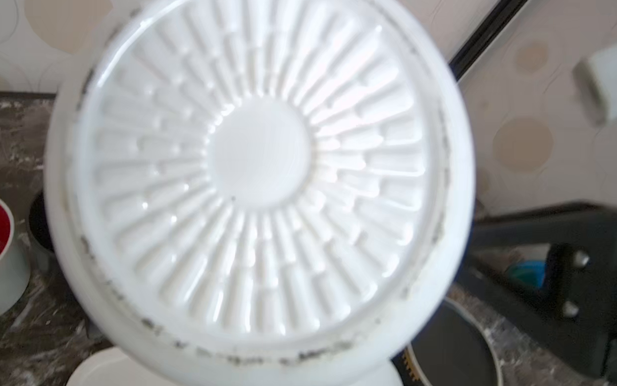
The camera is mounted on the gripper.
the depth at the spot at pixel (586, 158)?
66.8 cm
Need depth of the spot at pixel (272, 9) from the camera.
6.8 cm
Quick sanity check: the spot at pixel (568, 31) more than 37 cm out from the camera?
yes
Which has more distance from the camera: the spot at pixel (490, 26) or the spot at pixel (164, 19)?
the spot at pixel (490, 26)
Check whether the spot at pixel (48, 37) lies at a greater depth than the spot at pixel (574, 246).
yes
